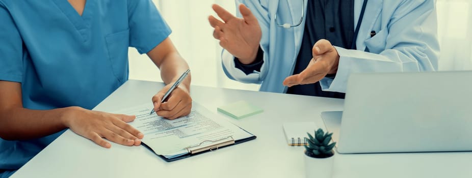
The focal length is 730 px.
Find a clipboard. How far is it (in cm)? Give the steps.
Pixel: (205, 148)
Endpoints: (154, 153), (256, 137)
Size in the image = sqrt((256 - 154)^2 + (153 - 137)^2) = 103 px
True size: about 21.7 cm
Depth = focal length * true size / size in the image = 730 * 21.7 / 103 = 153.8 cm
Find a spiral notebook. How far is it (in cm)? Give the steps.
Pixel: (298, 132)
Endpoints: (285, 137), (316, 126)
Size in the image = sqrt((316 - 285)^2 + (137 - 126)^2) = 33 px
True size: about 7.2 cm
Depth = focal length * true size / size in the image = 730 * 7.2 / 33 = 159.3 cm
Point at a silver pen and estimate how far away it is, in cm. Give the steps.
Pixel: (173, 87)
Endpoints: (149, 115), (189, 69)
Size in the image = sqrt((189 - 149)^2 + (115 - 69)^2) = 61 px
True size: about 14.7 cm
Depth = focal length * true size / size in the image = 730 * 14.7 / 61 = 175.9 cm
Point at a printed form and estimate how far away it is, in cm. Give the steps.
Pixel: (182, 129)
Endpoints: (113, 112), (252, 135)
Size in the image = sqrt((252 - 113)^2 + (135 - 112)^2) = 141 px
True size: about 31.1 cm
Depth = focal length * true size / size in the image = 730 * 31.1 / 141 = 161.0 cm
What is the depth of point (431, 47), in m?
1.913
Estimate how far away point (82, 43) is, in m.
1.900
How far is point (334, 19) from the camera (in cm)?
204.0
